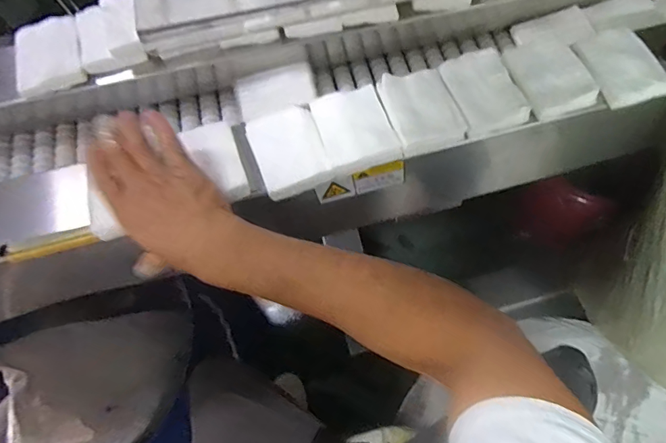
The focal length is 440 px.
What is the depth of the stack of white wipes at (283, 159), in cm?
47.4
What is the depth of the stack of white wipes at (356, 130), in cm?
48.7
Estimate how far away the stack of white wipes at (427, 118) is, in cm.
49.6
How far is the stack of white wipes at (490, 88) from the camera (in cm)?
50.5
